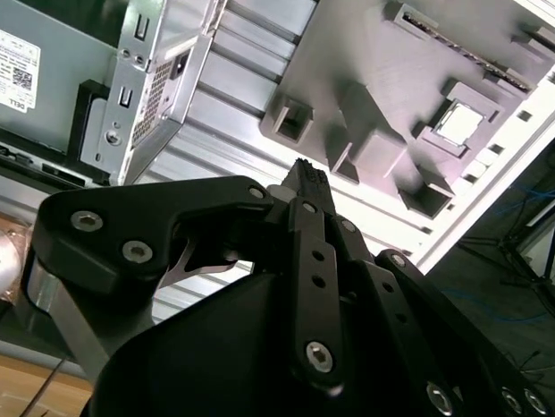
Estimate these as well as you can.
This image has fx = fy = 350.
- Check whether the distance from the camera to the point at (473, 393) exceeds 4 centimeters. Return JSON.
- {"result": true}
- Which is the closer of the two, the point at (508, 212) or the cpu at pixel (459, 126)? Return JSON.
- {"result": "cpu at pixel (459, 126)"}
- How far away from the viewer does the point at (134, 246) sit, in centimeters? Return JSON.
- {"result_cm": 7.6}
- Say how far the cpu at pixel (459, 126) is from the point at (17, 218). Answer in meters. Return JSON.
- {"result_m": 0.535}
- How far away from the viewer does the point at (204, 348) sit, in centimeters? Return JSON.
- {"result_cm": 6.4}
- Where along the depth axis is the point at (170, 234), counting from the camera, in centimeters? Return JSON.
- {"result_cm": 8.3}
